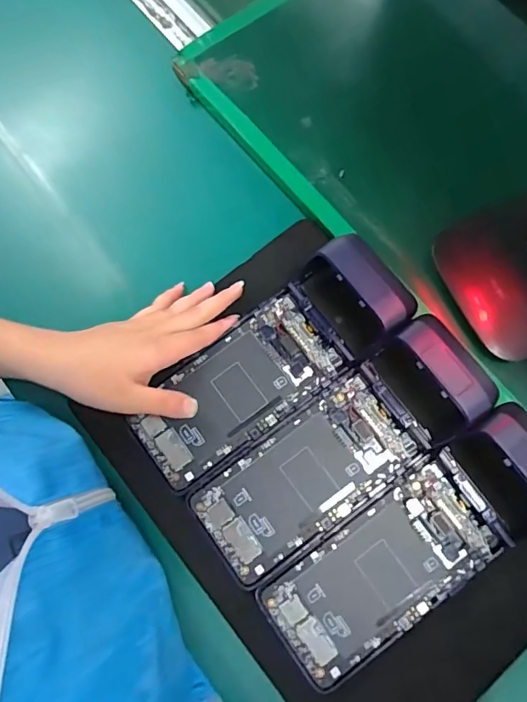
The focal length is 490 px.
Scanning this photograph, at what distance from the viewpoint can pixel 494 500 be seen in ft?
1.137

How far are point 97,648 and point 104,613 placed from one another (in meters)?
0.017

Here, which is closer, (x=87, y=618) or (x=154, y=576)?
(x=87, y=618)

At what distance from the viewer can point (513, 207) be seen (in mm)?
384

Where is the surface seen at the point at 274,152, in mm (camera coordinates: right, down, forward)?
(10, -171, 425)

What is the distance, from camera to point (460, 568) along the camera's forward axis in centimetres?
34.0

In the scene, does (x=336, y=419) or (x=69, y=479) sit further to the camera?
(x=336, y=419)

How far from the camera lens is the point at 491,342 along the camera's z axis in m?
0.380

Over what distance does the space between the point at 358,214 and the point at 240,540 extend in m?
0.273

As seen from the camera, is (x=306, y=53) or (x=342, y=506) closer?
(x=342, y=506)

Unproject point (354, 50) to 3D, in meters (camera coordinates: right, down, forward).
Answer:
(0.086, -0.287, 0.471)

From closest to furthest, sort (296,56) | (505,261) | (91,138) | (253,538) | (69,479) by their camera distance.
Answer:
(69,479)
(253,538)
(505,261)
(296,56)
(91,138)

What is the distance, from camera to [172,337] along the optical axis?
1.183 feet

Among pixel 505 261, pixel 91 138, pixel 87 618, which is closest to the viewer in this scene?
pixel 87 618

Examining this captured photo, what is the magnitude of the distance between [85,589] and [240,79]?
16.55 inches

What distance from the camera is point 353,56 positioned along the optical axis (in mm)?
471

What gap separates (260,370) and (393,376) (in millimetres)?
105

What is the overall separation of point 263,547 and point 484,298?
0.251 meters

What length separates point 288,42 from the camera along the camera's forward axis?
45.7 cm

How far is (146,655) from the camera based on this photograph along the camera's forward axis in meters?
0.268

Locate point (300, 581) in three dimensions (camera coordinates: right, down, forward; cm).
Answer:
(2.5, 15.8, 33.9)

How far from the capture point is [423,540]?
0.340 metres

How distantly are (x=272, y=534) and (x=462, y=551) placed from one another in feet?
0.432
